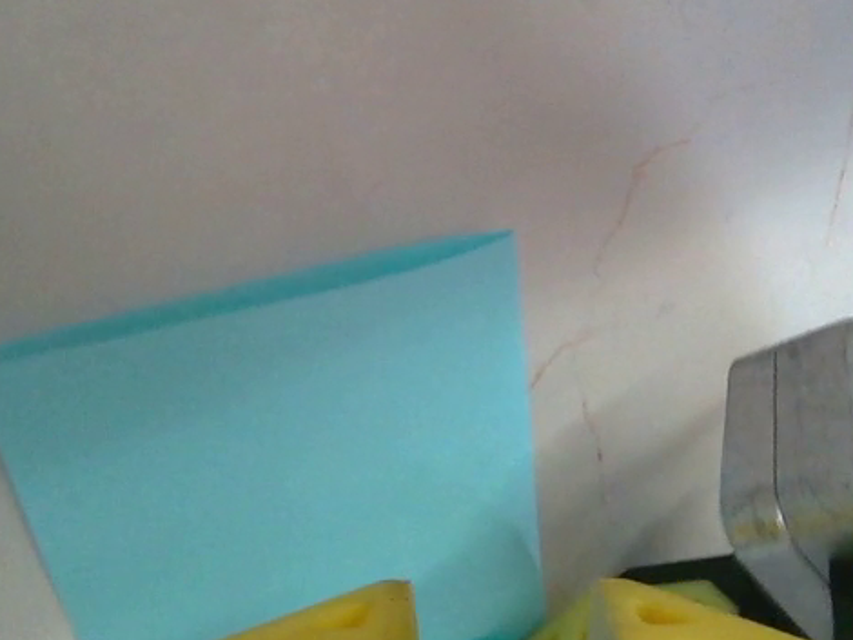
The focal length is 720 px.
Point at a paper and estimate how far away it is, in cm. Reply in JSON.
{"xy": [240, 455], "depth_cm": 13.4}
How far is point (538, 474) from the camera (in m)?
0.183
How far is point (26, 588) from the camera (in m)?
0.116
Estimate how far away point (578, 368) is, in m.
0.185
